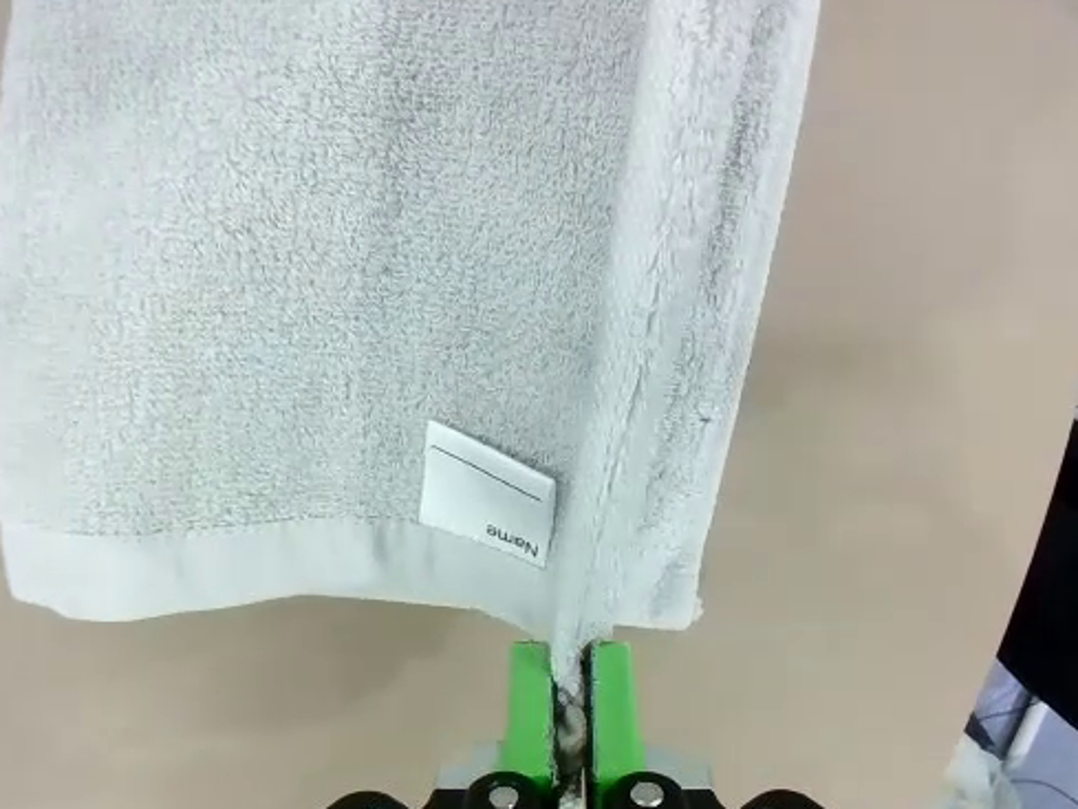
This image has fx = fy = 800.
To push the towel at [331, 206] off the nearer of the photo's left and right edges, which side of it do I poke, right or left? Format: JSON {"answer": "right"}
After exchanging the two side halves of this picture, would the right half contain the part of the towel at [331, 206]? Format: JSON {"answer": "yes"}
